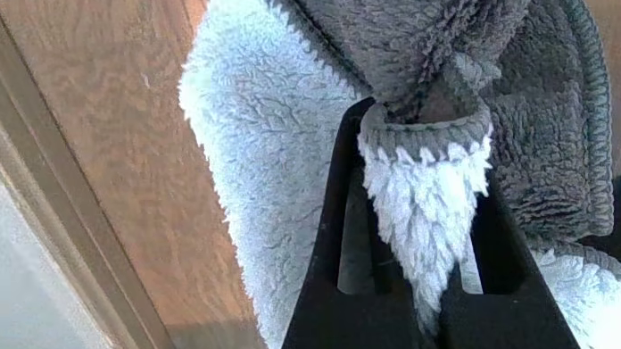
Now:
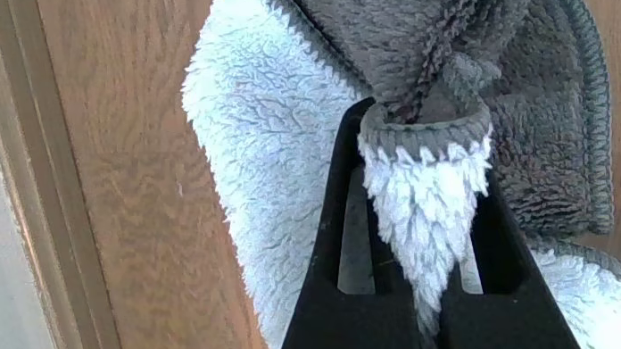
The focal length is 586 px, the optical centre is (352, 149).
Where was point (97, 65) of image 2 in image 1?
out of view
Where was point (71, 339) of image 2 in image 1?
[62, 241]
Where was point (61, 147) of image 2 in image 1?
[3, 49]
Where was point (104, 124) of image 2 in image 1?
[47, 18]
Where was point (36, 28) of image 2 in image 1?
out of view
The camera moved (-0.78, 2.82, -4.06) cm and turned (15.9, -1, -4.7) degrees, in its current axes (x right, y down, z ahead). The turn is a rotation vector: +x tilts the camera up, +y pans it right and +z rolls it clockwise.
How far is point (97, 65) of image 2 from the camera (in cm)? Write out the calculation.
In image 1: out of view, so can't triangulate
Estimated depth: about 46.4 cm
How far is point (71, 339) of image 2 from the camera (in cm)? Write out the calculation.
In image 1: (62, 241)
Lens distortion: small
Corrected for the turn = (62, 241) rotated by (-15.9, 1, 4.7) degrees = (38, 391)
Parallax in y = 391 - 339 = 52 px
Pixels from centre = 391 - 149 = 242 px
Depth = (focal length * move down - pixels from centre * move ahead) / parallax = (586 * 2.82 - 242 * (-4.06)) / 52 = (1652.52 - (-982.52)) / 52 = 2635.04 / 52 = 50.7 cm
